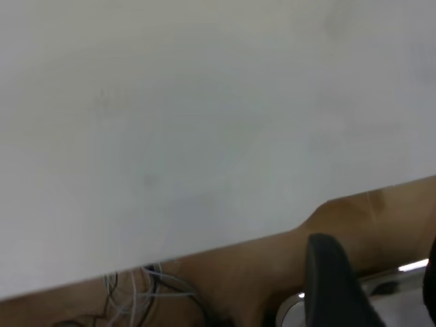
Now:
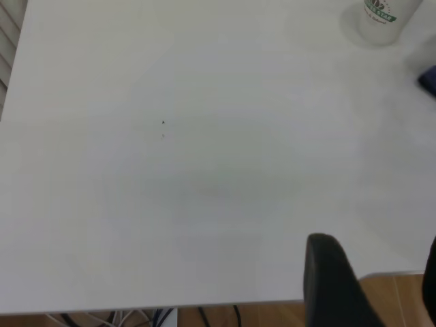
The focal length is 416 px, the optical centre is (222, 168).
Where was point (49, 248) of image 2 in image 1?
[20, 234]
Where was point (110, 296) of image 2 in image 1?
[92, 267]
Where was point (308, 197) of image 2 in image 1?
[261, 138]
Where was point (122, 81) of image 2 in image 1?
[45, 39]
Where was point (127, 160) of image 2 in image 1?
[74, 130]
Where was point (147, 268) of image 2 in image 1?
[121, 235]
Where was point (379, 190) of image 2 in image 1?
[327, 118]
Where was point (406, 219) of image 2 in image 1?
[354, 143]
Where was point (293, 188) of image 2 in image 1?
[246, 131]
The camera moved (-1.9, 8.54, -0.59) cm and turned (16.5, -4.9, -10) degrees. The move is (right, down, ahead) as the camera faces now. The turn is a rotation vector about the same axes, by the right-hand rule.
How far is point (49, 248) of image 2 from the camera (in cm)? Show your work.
In image 1: (20, 234)
Lens distortion: small
Corrected for the turn = (20, 234) rotated by (-16.5, 4.9, 10) degrees = (29, 324)
Shift in y = 324 - 248 = 76 px
Pixels from centre = 324 - 168 = 156 px
Depth = (focal length * move down - pixels from centre * move ahead) / shift = (416 * 8.54 - 156 * (-0.59)) / 76 = (3552.64 - (-92.04)) / 76 = 3644.68 / 76 = 48.0 cm
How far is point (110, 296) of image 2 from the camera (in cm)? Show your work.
In image 1: (92, 267)
Lens distortion: small
Corrected for the turn = (92, 267) rotated by (-16.5, 4.9, 10) degrees = (91, 377)
Shift in y = 377 - 296 = 81 px
Pixels from centre = 377 - 168 = 209 px
Depth = (focal length * move down - pixels from centre * move ahead) / shift = (416 * 8.54 - 209 * (-0.59)) / 81 = (3552.64 - (-123.31)) / 81 = 3675.95 / 81 = 45.4 cm
